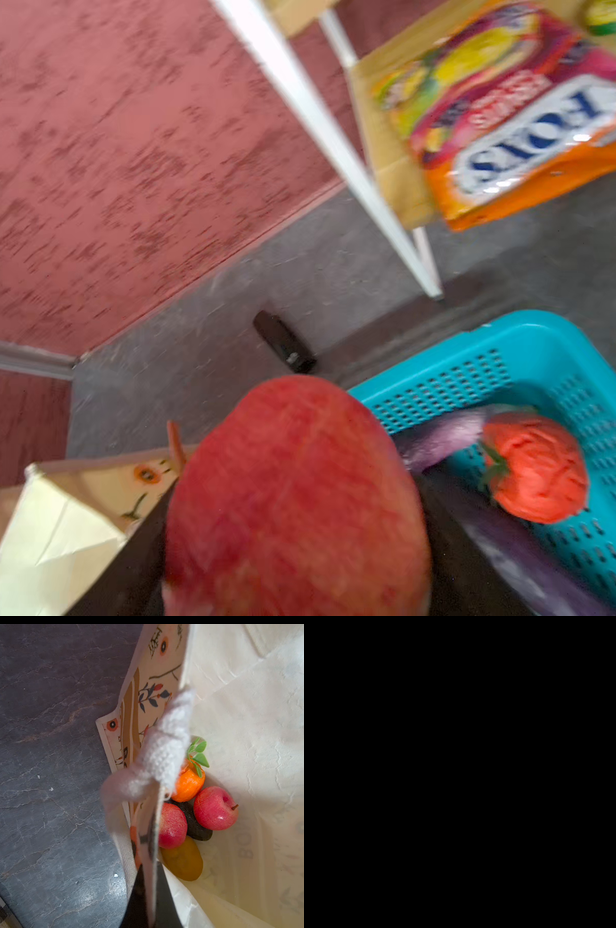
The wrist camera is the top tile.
Question: What's the camera depth reading for the sweet packet @ 551,144? A rough figure will do.
Answer: 22cm

Question: Which has more distance from the camera: the apple @ 296,496 or the surface at 562,164?
Answer: The surface at 562,164

Question: Give me the depth of the surface at 481,450. A rough figure will do.
Answer: 34cm

Question: How far into the scene is the surface at 416,102, counting from the camera? A rough figure will do.
Answer: 26cm

Question: the depth at the surface at 175,177? A rough figure will do.
Answer: 46cm

Question: Say the depth of the surface at 50,184. A rough figure will do.
Answer: 42cm

